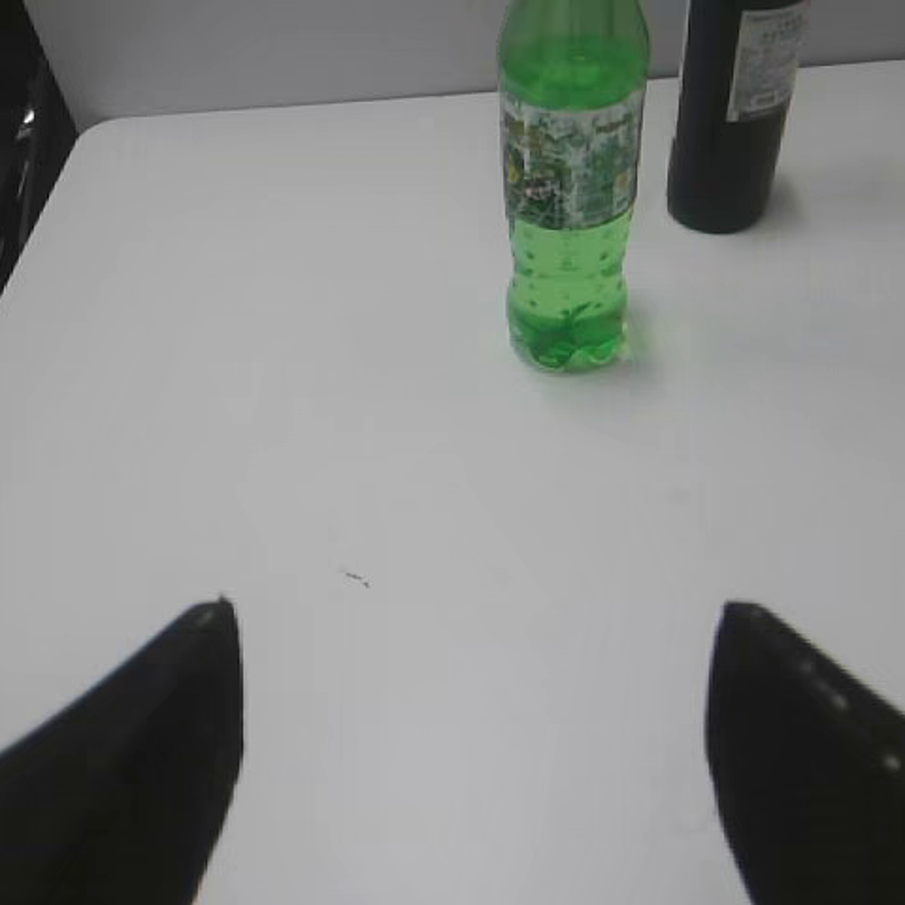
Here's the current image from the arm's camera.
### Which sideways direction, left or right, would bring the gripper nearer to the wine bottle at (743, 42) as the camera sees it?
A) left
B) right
B

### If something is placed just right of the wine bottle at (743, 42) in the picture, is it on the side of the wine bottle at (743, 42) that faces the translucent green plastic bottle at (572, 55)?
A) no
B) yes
A

